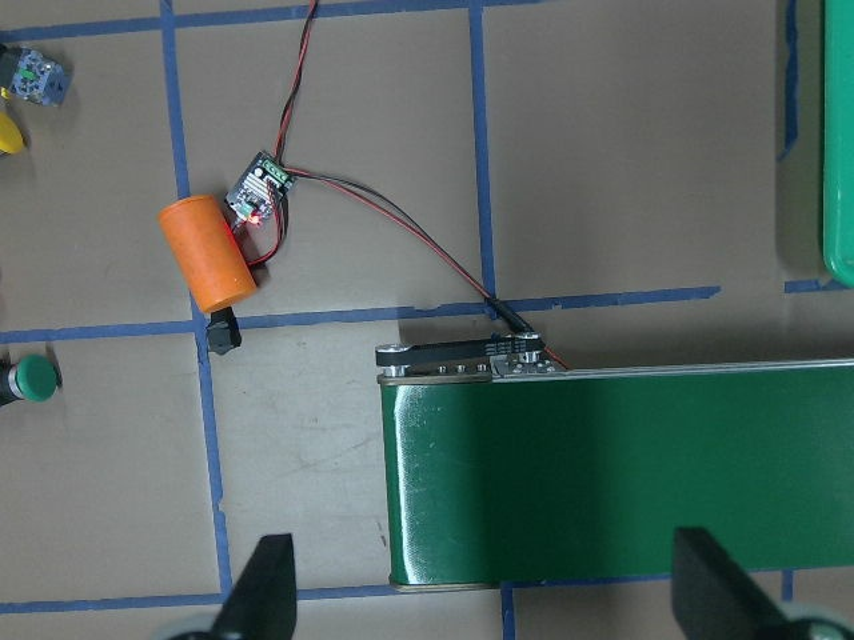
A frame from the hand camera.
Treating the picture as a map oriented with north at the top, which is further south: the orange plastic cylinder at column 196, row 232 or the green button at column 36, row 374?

The green button

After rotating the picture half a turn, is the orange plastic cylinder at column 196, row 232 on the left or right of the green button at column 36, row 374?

Left

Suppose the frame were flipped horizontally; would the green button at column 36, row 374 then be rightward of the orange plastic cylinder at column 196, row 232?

Yes

